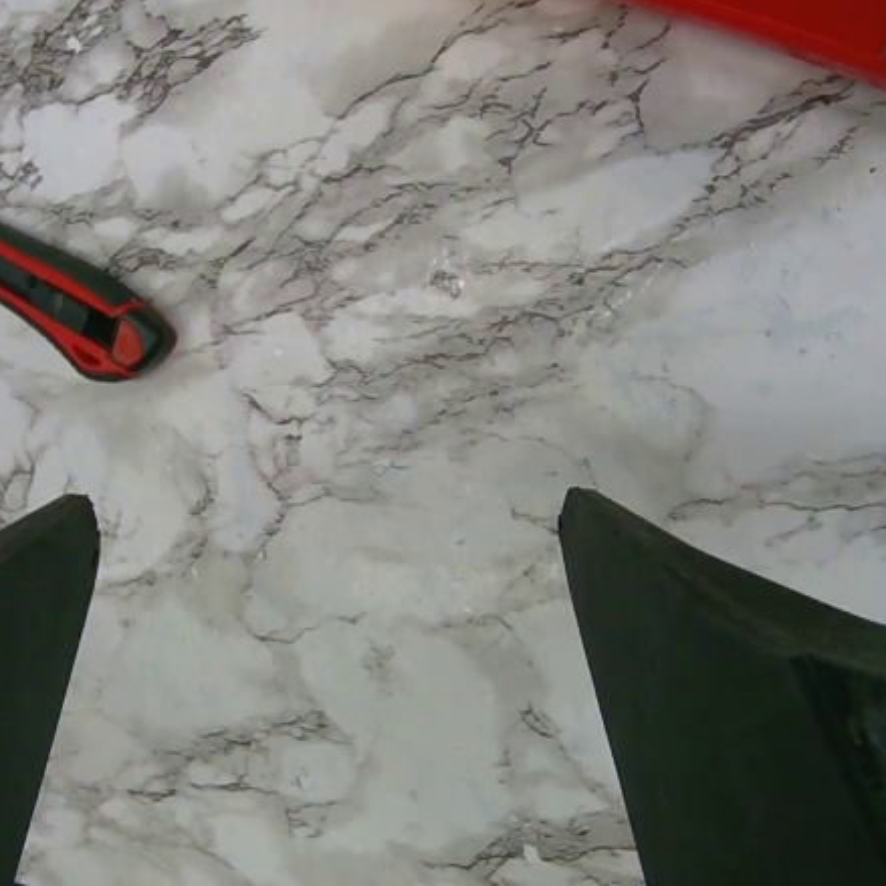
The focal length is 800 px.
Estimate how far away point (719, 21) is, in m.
0.19
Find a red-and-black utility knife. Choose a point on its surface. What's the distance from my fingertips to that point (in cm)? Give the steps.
Where the fingertips would meet: at (326, 511), depth ≈ 14.9 cm
Red-and-black utility knife: at (107, 331), depth ≈ 31.4 cm
Ahead = object depth - fingertip depth = 31.4 - 14.9 = 16.5 cm
Right of the fingertips ≈ -9.3 cm
Down from the fingertips ≈ -4.9 cm
Distance = √(ahead² + right² + down²) = √(16.5² + (-9.3)² + (-4.9)²) = 19.6 cm
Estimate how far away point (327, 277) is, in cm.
28.5
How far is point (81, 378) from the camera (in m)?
0.35
